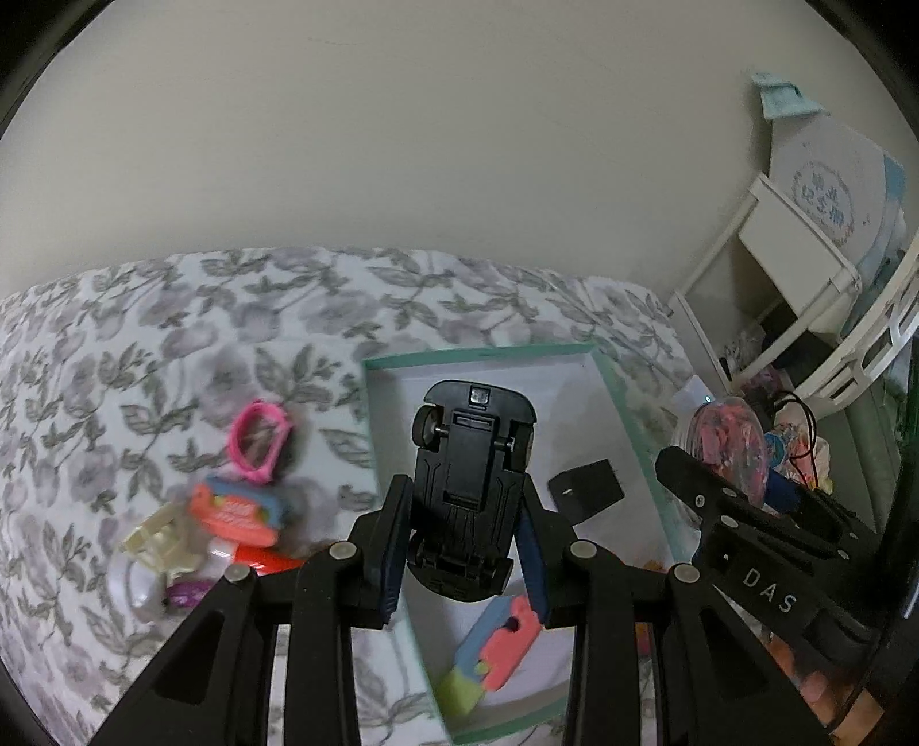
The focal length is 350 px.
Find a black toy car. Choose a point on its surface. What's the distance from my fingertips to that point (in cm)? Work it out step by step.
Where the fingertips would meet: pixel (457, 486), depth ≈ 13.1 cm
Black toy car: pixel (468, 488), depth ≈ 10.2 cm
Ahead = object depth − fingertip depth = 10.2 − 13.1 = -2.9 cm
Right of the fingertips ≈ 0.3 cm
Down from the fingertips ≈ -0.7 cm
Straight-line distance = √(ahead² + right² + down²) = √((-2.9)² + 0.3² + (-0.7)²) = 3.0 cm
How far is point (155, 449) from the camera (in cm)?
21.5
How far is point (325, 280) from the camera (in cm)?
34.6
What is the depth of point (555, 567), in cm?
7.4
